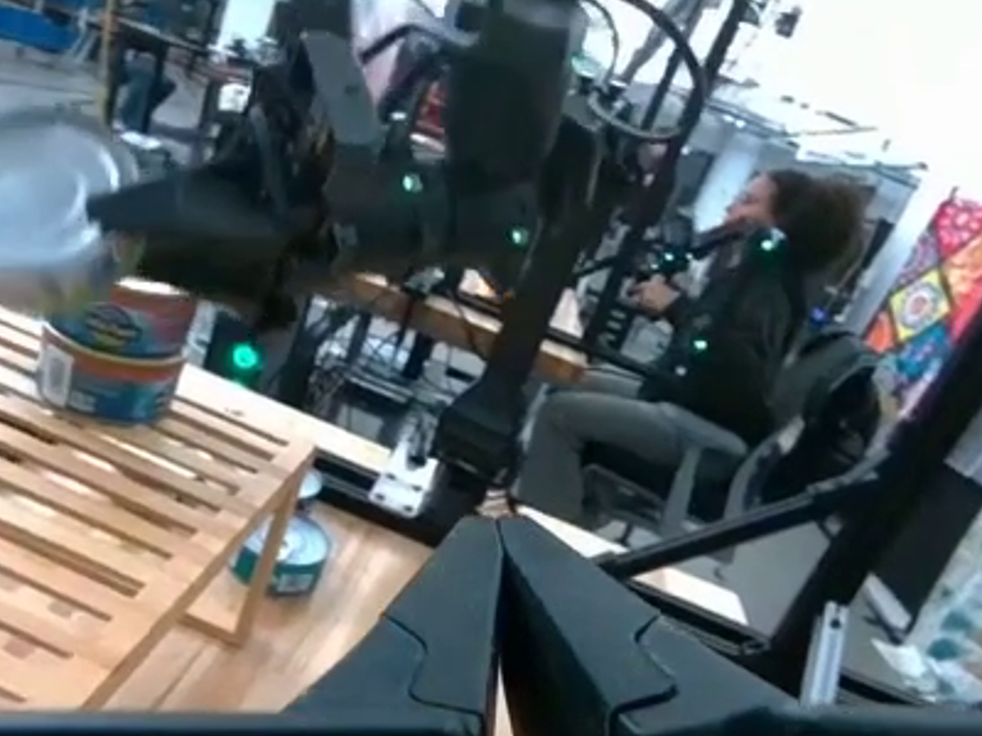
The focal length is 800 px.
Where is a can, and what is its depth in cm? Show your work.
Position in the image: (106, 386)
Endpoints: (39, 364), (172, 396)
Apparent span = sqrt((172 - 39)**2 + (396 - 364)**2) = 137 px
Real span ~ 7.5 cm
Distance = focal length * real span / apparent span = 800 * 7.5 / 137 = 43.8 cm
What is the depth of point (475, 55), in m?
0.343
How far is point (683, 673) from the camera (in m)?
0.063
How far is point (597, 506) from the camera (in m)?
2.294
